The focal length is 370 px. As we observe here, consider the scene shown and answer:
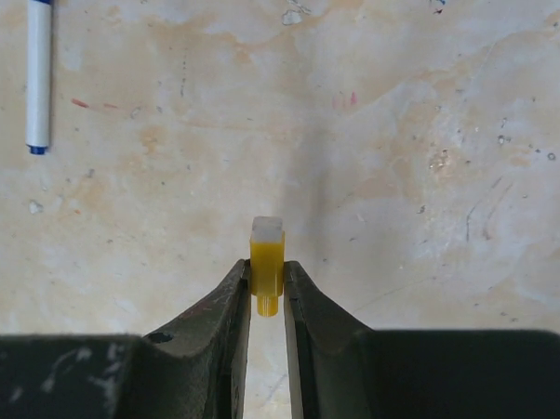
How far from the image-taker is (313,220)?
174 mm

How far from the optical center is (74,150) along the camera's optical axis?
189 mm

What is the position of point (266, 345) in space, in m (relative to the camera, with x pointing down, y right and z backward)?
(0.074, -0.007, -0.196)

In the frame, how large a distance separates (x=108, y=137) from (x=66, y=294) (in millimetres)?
101

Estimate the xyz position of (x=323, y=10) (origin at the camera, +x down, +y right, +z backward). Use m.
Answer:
(-0.082, 0.018, -0.151)

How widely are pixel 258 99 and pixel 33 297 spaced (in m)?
0.183

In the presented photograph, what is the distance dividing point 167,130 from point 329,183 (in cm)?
8.2

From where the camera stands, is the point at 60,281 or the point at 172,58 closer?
the point at 172,58

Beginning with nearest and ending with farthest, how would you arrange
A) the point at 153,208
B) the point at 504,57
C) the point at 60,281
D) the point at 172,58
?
the point at 504,57 < the point at 172,58 < the point at 153,208 < the point at 60,281

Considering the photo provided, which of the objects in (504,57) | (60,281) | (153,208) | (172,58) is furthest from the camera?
(60,281)

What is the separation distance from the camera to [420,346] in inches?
1.29

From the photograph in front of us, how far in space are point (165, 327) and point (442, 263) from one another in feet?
0.437

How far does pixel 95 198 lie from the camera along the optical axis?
19.3 cm

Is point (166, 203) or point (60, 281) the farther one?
point (60, 281)

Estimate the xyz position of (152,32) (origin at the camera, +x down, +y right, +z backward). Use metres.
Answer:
(-0.081, -0.058, -0.166)

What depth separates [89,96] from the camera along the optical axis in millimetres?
179

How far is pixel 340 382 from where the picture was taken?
4.6 centimetres

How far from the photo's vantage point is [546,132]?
0.147 metres

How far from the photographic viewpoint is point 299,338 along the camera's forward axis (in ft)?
0.253

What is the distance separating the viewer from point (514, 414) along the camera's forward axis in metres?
0.029

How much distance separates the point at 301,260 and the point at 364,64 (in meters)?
0.094

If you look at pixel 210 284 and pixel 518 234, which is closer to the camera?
pixel 518 234

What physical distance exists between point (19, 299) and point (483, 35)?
0.283m
